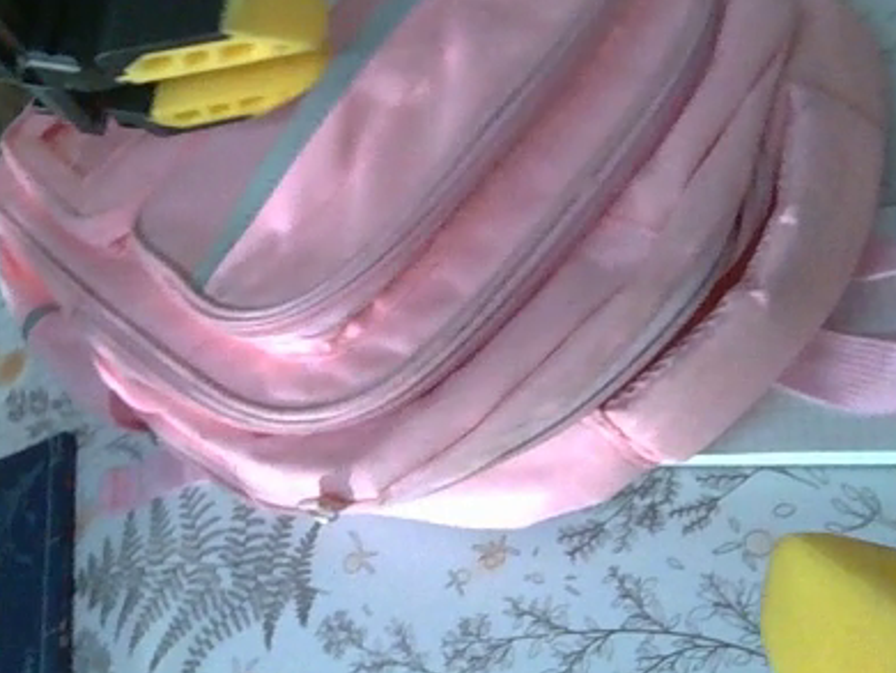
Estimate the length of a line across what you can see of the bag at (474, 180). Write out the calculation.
Real size ≈ 41.3 cm
Edges: (25, 337), (871, 43)
Size in the image = √((871 − 25)² + (337 − 43)²) = 896 px
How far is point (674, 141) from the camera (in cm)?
29.6
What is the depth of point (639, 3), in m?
0.317
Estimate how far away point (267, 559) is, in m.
0.399
